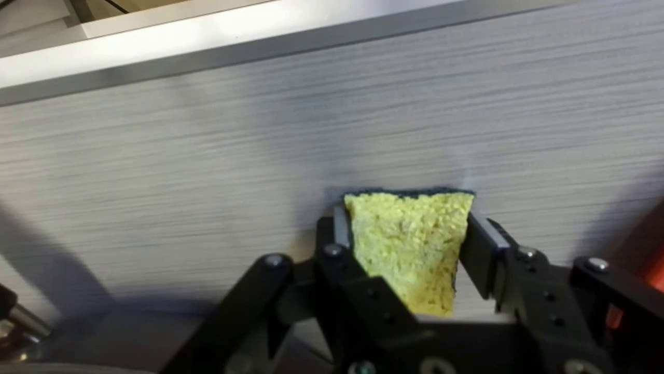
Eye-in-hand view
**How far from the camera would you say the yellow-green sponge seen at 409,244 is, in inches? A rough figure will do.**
Measured from the camera, the yellow-green sponge seen at 409,244 is 6 inches away.

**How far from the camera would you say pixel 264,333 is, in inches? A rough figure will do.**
Measured from the camera, pixel 264,333 is 4 inches away.

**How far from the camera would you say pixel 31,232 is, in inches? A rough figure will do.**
Measured from the camera, pixel 31,232 is 8 inches away.

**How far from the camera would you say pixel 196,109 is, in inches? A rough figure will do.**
Measured from the camera, pixel 196,109 is 6 inches away.

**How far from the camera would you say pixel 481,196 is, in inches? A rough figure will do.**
Measured from the camera, pixel 481,196 is 6 inches away.

